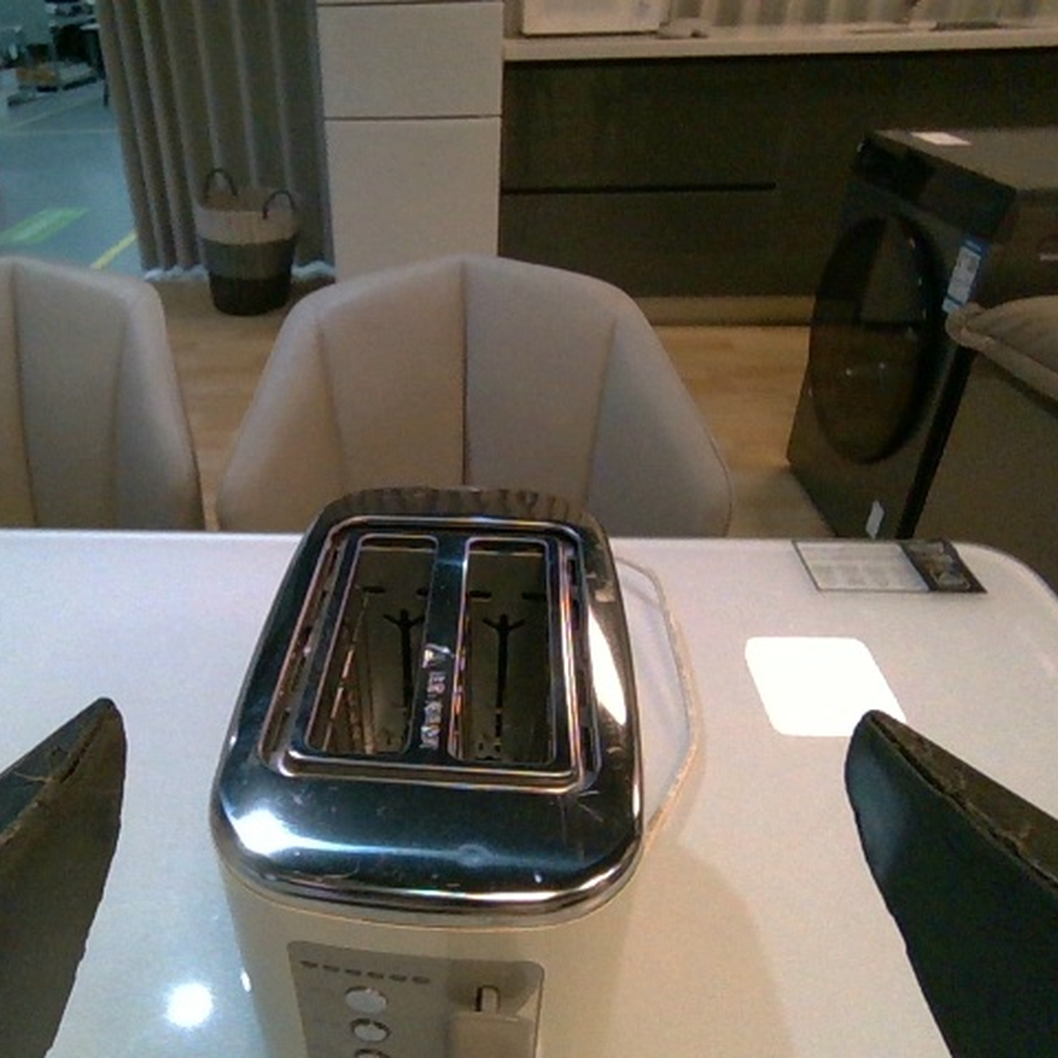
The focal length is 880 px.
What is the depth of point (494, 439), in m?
0.939
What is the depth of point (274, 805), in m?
0.293
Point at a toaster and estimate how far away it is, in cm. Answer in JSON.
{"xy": [428, 783], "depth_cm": 29.9}
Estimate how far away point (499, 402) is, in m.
0.929
